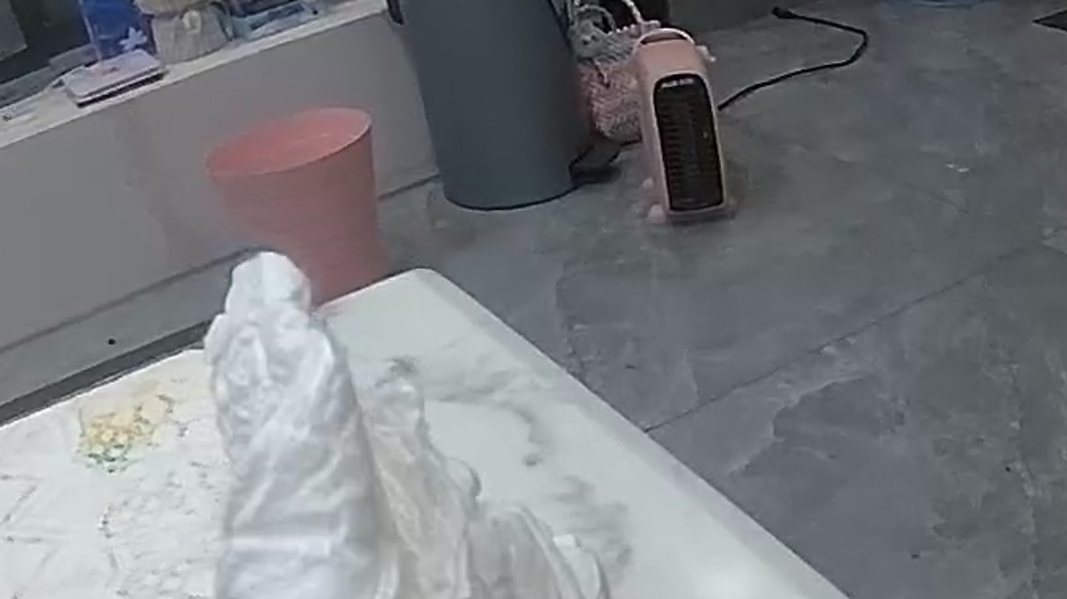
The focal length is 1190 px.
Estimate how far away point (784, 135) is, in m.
1.763
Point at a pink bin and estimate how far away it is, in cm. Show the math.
Location: (299, 190)
Endpoints: (237, 230), (378, 187)
Span in pixels = √((378 - 237)² + (230 - 187)²) = 147 px
Physical span ≈ 18.8 cm
Depth = focal length · physical span / span in pixels = 1190 · 18.8 / 147 = 152.2 cm
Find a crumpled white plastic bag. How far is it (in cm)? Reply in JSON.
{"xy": [354, 561], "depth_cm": 12.3}
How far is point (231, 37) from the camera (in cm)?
176.9
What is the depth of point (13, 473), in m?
0.600
